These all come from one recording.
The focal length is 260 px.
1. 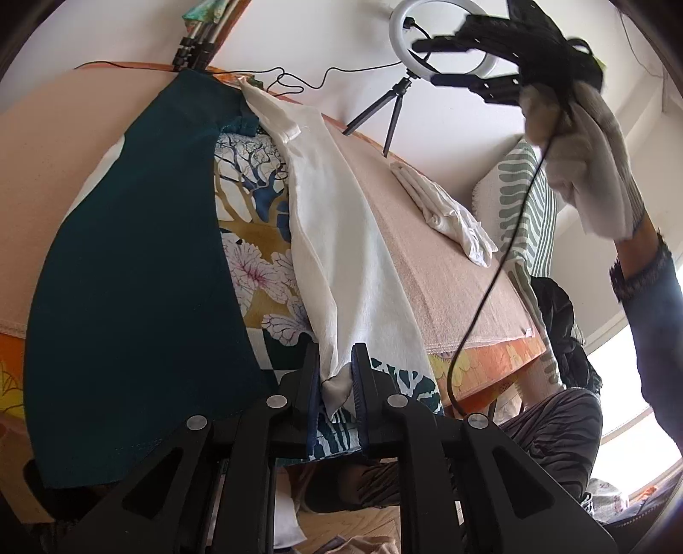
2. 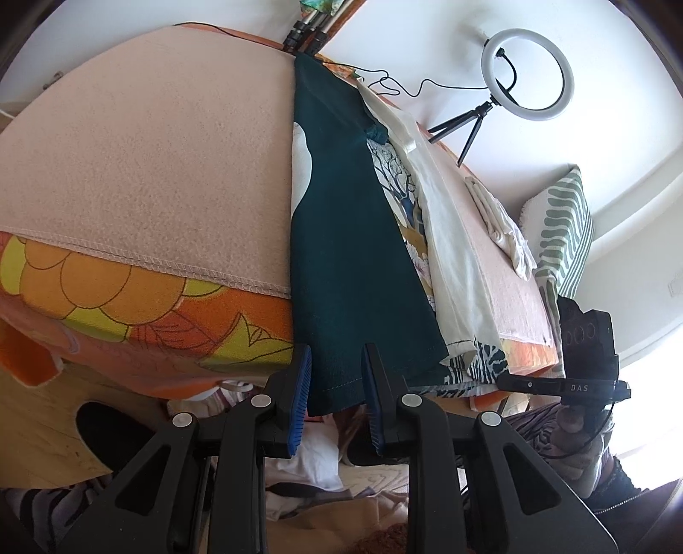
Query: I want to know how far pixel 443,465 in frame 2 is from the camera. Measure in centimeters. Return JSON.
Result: {"estimate_cm": 4.8}
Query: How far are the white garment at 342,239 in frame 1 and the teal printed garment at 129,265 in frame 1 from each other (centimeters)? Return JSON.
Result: {"estimate_cm": 15.9}
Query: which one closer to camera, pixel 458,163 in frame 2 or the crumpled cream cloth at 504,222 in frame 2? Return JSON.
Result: {"estimate": "crumpled cream cloth at 504,222 in frame 2"}
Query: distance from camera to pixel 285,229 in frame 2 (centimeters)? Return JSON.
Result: {"estimate_cm": 16.7}
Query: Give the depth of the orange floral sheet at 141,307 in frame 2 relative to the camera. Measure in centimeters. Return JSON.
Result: {"estimate_cm": 9.8}
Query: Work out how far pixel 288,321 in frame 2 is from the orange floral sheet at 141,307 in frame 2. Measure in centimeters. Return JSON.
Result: {"estimate_cm": 7.9}
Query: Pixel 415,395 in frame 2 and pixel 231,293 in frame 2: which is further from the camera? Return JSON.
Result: {"estimate": "pixel 231,293 in frame 2"}
